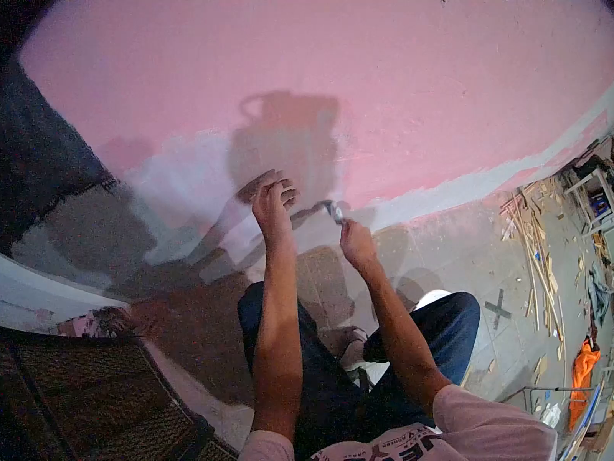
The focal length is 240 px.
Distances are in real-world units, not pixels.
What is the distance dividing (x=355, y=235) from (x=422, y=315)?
314 mm

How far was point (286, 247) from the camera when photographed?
1.264ft

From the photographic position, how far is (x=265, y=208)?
1.290ft

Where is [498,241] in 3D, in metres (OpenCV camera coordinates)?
(1.462, 0.069, 1.362)

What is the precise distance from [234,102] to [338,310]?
975 millimetres

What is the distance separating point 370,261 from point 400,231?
0.889 m

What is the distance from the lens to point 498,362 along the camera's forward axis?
95.9 cm

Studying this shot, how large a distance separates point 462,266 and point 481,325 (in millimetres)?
413

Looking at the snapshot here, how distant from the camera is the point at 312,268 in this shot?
114.1 centimetres

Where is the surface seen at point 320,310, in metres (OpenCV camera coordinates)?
(0.058, 0.373, 1.055)

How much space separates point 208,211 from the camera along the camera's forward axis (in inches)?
20.30

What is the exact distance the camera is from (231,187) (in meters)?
0.465

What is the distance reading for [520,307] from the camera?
3.817ft

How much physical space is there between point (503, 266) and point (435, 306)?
128.6cm

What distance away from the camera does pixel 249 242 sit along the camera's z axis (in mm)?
789

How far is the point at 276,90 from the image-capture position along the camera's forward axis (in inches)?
11.08

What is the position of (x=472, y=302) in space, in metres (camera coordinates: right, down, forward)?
(0.465, 0.204, 0.525)
